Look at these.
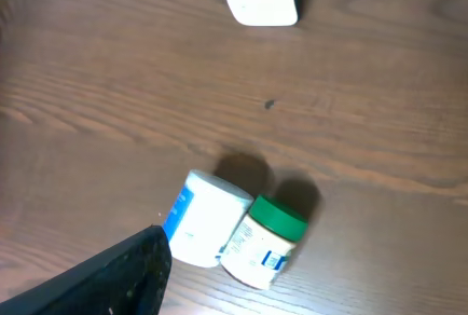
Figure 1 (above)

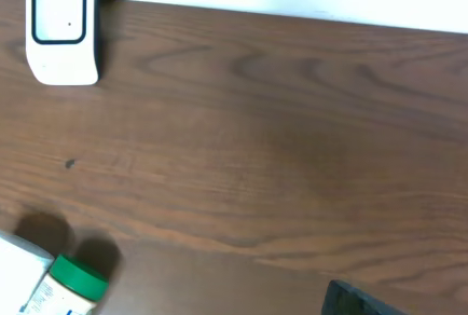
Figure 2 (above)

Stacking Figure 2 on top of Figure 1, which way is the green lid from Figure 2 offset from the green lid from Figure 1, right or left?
Left.
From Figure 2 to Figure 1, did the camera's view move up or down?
Down.
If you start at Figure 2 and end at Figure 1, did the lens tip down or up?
Down.
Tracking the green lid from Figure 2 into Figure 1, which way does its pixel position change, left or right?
Right.
